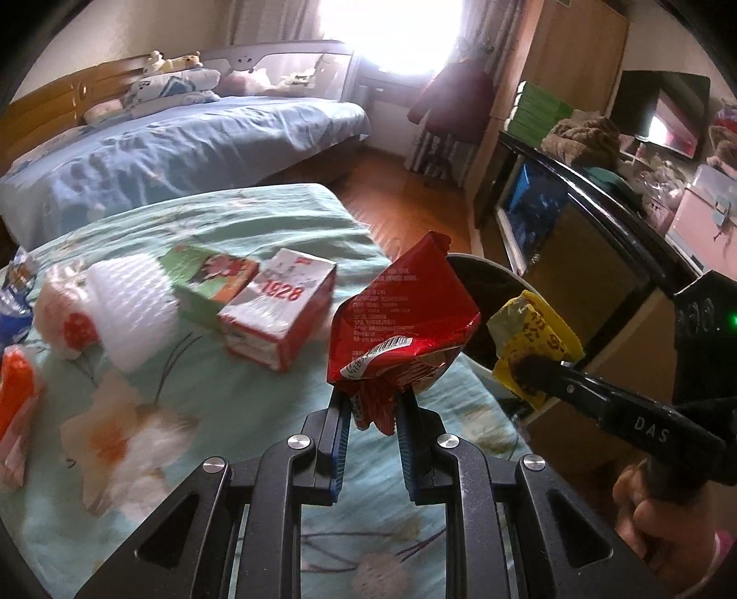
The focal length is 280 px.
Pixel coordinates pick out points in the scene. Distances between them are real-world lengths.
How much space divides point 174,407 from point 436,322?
15.6 centimetres

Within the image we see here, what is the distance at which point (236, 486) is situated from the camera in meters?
0.061

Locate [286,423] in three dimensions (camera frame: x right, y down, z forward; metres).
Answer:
(-0.049, 0.061, 0.149)

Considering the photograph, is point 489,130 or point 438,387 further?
point 489,130

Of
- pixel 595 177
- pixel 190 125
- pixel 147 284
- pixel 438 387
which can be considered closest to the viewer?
pixel 147 284

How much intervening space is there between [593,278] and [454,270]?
28.0 centimetres

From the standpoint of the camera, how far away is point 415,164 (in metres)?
2.129

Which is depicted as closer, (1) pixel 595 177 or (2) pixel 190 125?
(2) pixel 190 125

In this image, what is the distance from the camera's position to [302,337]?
0.179 meters

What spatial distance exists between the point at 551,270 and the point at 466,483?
622 millimetres

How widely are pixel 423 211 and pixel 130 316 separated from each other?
5.445ft

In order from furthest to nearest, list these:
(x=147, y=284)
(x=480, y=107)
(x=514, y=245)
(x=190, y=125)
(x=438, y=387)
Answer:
1. (x=480, y=107)
2. (x=514, y=245)
3. (x=190, y=125)
4. (x=438, y=387)
5. (x=147, y=284)

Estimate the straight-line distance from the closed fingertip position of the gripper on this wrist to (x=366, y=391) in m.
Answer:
0.025

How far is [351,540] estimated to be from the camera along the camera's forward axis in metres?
0.110

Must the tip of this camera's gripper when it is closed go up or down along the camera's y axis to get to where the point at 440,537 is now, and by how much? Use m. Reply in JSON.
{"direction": "down", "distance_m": 0.085}

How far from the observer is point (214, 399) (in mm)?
147

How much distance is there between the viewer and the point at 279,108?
2.463 feet

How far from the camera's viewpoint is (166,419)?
12.8cm

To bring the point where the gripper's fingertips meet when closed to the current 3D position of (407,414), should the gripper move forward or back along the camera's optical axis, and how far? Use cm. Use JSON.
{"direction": "back", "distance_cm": 3.9}

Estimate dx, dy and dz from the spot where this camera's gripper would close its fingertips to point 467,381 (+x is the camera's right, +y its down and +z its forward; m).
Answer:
(0.069, 0.013, 0.066)

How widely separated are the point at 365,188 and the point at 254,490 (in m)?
1.808

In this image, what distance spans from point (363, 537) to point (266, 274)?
0.567ft

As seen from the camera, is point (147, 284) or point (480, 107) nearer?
point (147, 284)

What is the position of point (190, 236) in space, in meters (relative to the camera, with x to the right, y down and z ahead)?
(-0.190, -0.084, 0.244)

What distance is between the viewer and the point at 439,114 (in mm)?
1596

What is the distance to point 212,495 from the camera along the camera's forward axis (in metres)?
0.053

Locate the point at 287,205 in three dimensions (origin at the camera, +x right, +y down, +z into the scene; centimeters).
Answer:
(-10.4, -13.5, 31.8)
